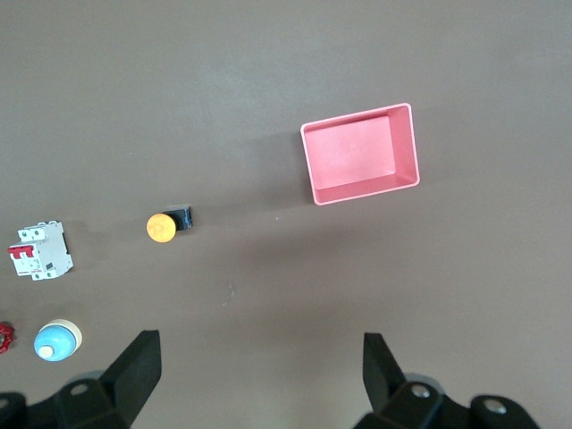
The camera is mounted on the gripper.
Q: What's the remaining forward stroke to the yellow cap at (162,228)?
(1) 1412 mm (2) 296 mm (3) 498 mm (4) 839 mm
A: (2) 296 mm
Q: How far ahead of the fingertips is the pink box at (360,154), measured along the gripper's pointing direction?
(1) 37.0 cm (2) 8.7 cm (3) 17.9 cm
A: (1) 37.0 cm
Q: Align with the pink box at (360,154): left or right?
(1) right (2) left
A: (1) right
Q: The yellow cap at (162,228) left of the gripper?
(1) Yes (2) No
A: (1) Yes
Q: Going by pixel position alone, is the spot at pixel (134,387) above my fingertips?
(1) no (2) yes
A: (1) no
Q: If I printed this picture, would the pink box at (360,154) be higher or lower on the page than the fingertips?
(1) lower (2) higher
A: (2) higher
